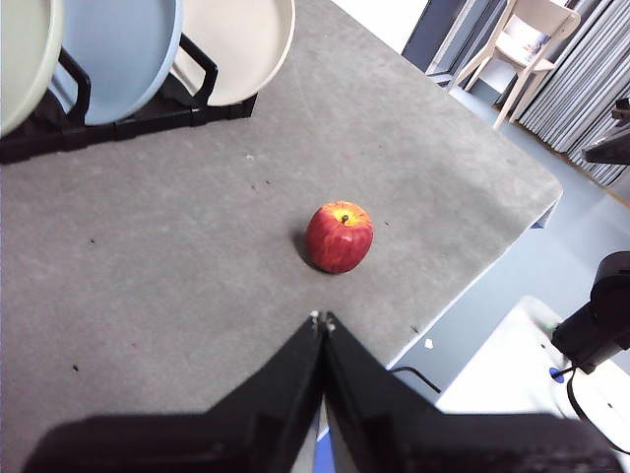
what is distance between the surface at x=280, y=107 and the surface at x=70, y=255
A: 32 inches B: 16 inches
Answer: B: 16 inches
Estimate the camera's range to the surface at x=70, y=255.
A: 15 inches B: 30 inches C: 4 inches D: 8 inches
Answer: A: 15 inches
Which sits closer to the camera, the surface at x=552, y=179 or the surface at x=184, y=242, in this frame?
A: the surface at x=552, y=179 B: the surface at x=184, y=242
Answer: B: the surface at x=184, y=242
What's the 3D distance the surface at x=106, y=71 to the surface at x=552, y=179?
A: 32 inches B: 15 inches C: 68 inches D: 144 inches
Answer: A: 32 inches
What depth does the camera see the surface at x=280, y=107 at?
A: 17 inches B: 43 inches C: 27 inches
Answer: C: 27 inches
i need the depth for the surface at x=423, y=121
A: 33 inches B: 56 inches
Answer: A: 33 inches
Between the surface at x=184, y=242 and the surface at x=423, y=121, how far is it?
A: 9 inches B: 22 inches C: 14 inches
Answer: B: 22 inches
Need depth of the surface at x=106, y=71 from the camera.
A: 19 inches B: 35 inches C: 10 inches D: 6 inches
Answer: A: 19 inches
